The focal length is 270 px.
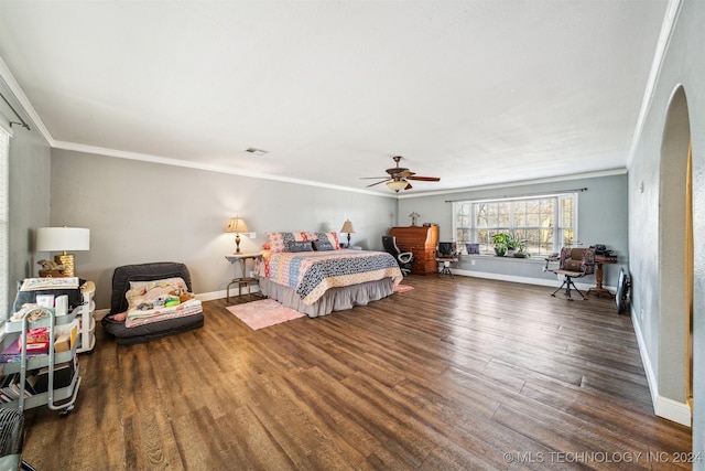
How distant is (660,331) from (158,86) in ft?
13.7

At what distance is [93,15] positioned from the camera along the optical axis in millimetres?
1456

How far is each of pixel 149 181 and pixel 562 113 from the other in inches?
217

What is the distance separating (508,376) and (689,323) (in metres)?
1.24

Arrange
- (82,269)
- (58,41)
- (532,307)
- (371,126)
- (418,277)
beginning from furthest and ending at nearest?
(418,277) → (532,307) → (82,269) → (371,126) → (58,41)

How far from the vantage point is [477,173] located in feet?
17.5

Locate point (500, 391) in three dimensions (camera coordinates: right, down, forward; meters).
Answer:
(1.18, 1.24, 2.12)

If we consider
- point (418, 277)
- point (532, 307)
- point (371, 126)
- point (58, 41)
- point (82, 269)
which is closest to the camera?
point (58, 41)

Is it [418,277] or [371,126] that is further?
[418,277]

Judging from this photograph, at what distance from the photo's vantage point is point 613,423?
1765 mm

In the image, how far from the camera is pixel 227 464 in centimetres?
147

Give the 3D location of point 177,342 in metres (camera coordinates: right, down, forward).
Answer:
(-2.00, 1.23, 3.04)

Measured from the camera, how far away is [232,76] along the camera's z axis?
2031 mm

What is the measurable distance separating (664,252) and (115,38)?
151 inches

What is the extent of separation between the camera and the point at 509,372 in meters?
2.38

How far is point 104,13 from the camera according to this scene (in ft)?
4.72

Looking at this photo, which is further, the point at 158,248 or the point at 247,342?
the point at 158,248

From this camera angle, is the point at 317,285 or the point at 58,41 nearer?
the point at 58,41

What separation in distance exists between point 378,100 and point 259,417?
2.68 metres

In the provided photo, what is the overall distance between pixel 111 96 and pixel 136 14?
49.7 inches

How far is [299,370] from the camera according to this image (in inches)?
96.0

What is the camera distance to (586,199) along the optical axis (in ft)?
17.7

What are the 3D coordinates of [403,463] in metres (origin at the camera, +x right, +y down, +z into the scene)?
(0.28, 1.26, 1.46)
